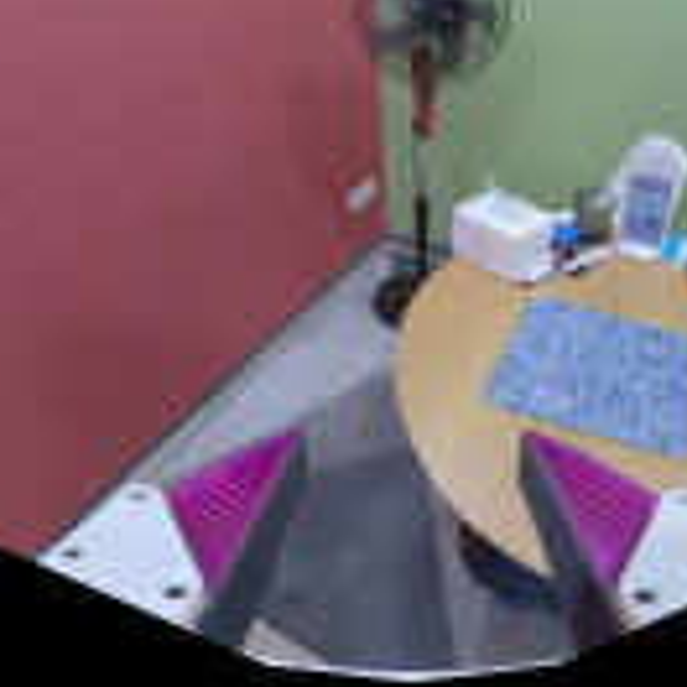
**Question:** From where the camera is, is pixel (x=621, y=252) the more distant one compared to the round wooden table @ (x=497, y=418)?
1) Yes 2) No
**Answer:** 1)

**Question:** Q: distance between the blue patterned mat @ (x=595, y=366) and the round wooden table @ (x=497, y=418)?
1) 9.8 cm 2) 17.7 cm
**Answer:** 2)

**Question:** What depth would a depth sensor at the camera report for the blue patterned mat @ (x=595, y=366)?
1) 58.3 cm 2) 100.9 cm
**Answer:** 1)

**Question:** Judging from the image, how far is pixel (x=226, y=2) from pixel (x=179, y=226)?
1) 95.6 cm 2) 65.7 cm
**Answer:** 2)

**Question:** Depth estimate for pixel (x=455, y=523), please.
1) 116.5 cm 2) 75.2 cm 3) 180.5 cm
**Answer:** 1)

**Question:** What is the distance between the camera and pixel (x=434, y=28)?
1) 94.0 cm 2) 24.1 cm 3) 47.6 cm
**Answer:** 1)

**Question:** Of pixel (x=179, y=226) and pixel (x=476, y=205), which is a longer way from the camera?
1) pixel (x=179, y=226) 2) pixel (x=476, y=205)
**Answer:** 1)

**Question:** Any idea how far pixel (x=621, y=252) is from pixel (x=455, y=523)?
1) 21.4 cm 2) 41.9 cm 3) 161.0 cm 4) 82.2 cm
**Answer:** 4)

